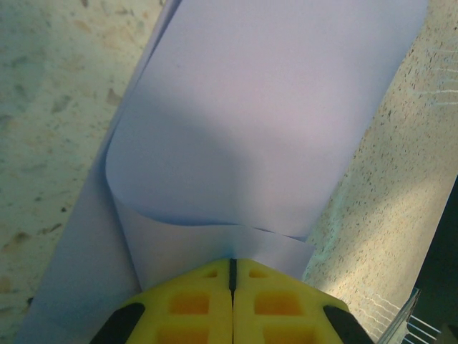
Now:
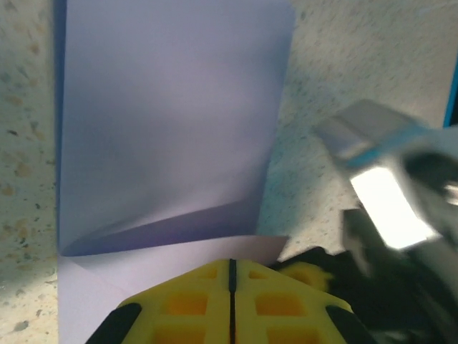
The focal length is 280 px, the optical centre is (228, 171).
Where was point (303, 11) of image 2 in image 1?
[390, 110]
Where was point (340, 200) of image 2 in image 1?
[364, 282]
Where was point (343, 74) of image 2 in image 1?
[397, 166]
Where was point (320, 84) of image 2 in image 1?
[382, 174]
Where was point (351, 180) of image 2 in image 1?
moved
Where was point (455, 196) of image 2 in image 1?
out of view
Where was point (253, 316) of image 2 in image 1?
on the gripper
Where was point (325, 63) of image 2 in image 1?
[390, 156]
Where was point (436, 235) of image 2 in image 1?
out of view
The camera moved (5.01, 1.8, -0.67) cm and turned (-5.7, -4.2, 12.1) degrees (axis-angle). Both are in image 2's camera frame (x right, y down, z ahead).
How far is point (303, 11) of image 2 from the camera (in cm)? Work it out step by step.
Same point in image 1: (390, 110)
Lens distortion: small
Without the rotation = (390, 110) rotated by (5.7, 4.2, -12.1) degrees = (404, 39)
Parallax in x = 404 - 303 = 101 px
Pixels from centre = 404 - 228 = 176 px
Depth = (focal length * move right - pixels from centre * move ahead) / parallax = (280 * 5.01 - 176 * (-0.67)) / 101 = (1402.8 - (-117.92)) / 101 = 1520.72 / 101 = 15.1 cm
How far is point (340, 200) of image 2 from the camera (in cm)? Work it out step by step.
Same point in image 1: (364, 282)
Lens distortion: small
Without the rotation = (364, 282) rotated by (5.7, 4.2, -12.1) degrees = (404, 222)
Parallax in x = 404 - 340 = 64 px
Pixels from centre = 404 - 228 = 176 px
Depth = (focal length * move right - pixels from centre * move ahead) / parallax = (280 * 5.01 - 176 * (-0.67)) / 64 = (1402.8 - (-117.92)) / 64 = 1520.72 / 64 = 23.8 cm
